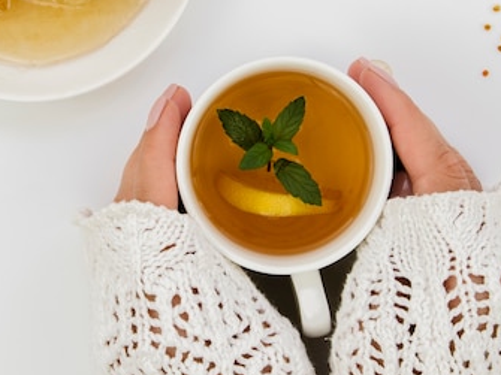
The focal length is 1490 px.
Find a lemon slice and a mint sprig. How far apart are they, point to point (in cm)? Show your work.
Lemon slice: pixel (271, 199), depth ≈ 61.1 cm
Mint sprig: pixel (271, 144), depth ≈ 59.6 cm
Offset in the image plane ≈ 2.3 cm
Depth offset = 61.1 - 59.6 = 1.5 cm
Distance = √(offset in the image plane² + depth offset²) = √(2.3² + 1.5²) = 2.7 cm
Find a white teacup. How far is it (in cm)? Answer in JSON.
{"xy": [326, 147], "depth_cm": 62.3}
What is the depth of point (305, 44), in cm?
65.8
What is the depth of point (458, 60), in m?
0.661
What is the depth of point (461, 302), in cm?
60.3
